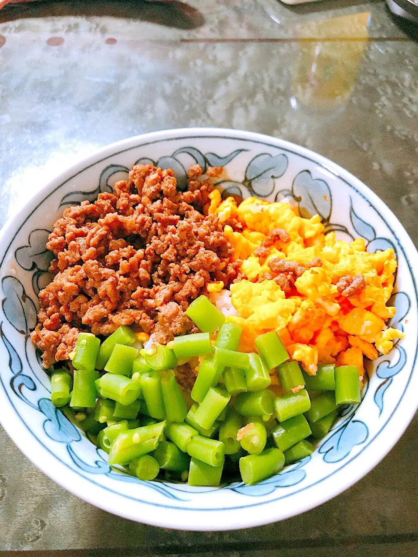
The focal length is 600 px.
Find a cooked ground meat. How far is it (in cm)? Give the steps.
Location: (132, 261)
Opposite edges: (32, 336), (212, 189)
Span in pixels = sqrt((212 - 32)^2 + (336 - 189)^2) = 232 px
Real span: about 9.7 cm
Distance = focal length * real span / span in pixels = 600 * 9.7 / 232 = 25.1 cm
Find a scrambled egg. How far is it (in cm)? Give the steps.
Location: (312, 290)
Opposite edges: (210, 203), (388, 352)
Span in pixels = sqrt((388 - 210)^2 + (352 - 203)^2) = 232 px
Real span: about 9.4 cm
Distance = focal length * real span / span in pixels = 600 * 9.4 / 232 = 24.3 cm
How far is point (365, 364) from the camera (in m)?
0.244
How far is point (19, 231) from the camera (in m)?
0.244
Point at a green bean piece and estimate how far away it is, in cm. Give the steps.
Location: (135, 443)
Opposite edges: (109, 458), (165, 426)
Span in pixels = sqrt((165 - 109)^2 + (458 - 426)^2) = 64 px
Real span: about 2.3 cm
Distance = focal length * real span / span in pixels = 600 * 2.3 / 64 = 21.6 cm
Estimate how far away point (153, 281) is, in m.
0.256
